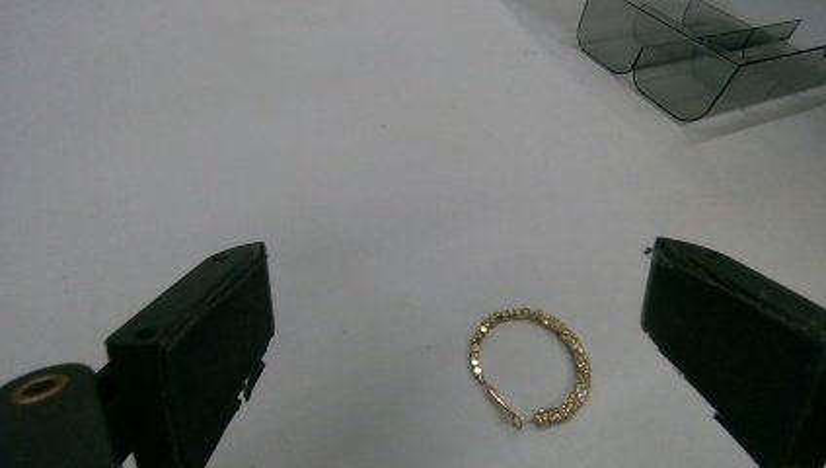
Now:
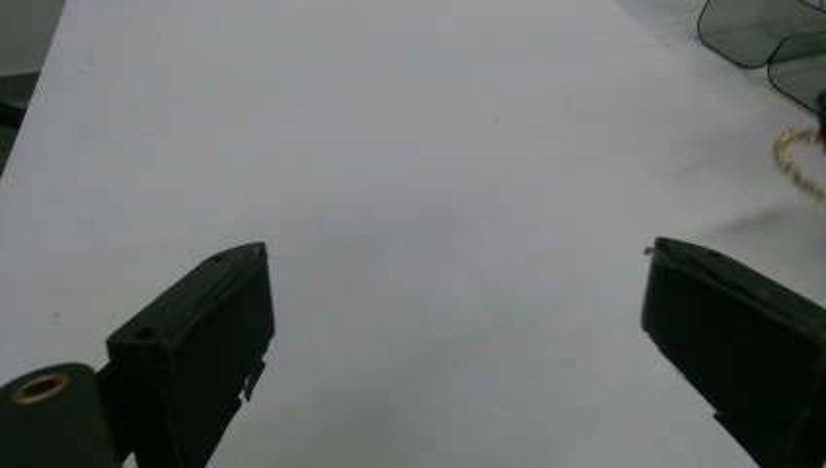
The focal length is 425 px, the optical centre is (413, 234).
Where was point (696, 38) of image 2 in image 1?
[577, 45]
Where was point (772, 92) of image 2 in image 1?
[638, 95]
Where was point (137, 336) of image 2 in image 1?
on the gripper
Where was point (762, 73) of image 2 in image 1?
[629, 78]
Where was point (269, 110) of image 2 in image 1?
[153, 118]
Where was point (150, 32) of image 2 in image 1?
[26, 37]
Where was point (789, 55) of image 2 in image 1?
[649, 62]
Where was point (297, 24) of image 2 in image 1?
[191, 31]
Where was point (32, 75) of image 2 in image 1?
out of view
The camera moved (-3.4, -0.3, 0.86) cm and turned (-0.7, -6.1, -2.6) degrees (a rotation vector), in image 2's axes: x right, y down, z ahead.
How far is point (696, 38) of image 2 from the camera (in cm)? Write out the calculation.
In image 1: (577, 45)
Lens distortion: small
With the camera's turn undone = (577, 45) rotated by (0.7, 6.1, 2.6) degrees = (642, 38)
Parallax in x = 642 - 696 = -54 px
Pixels from centre = 642 - 413 = 229 px
Depth = (focal length * move right - pixels from centre * move ahead) / parallax = (425 * (-3.4) - 229 * 0.86) / (-54) = (-1445 - 196.94) / (-54) = -1641.94 / (-54) = 30.4 cm
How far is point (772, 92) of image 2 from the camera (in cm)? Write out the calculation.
In image 1: (638, 95)
Lens distortion: small
With the camera's turn undone = (638, 95) rotated by (0.7, 6.1, 2.6) degrees = (708, 92)
Parallax in x = 708 - 772 = -64 px
Pixels from centre = 708 - 413 = 295 px
Depth = (focal length * move right - pixels from centre * move ahead) / parallax = (425 * (-3.4) - 295 * 0.86) / (-64) = (-1445 - 253.7) / (-64) = -1698.7 / (-64) = 26.5 cm
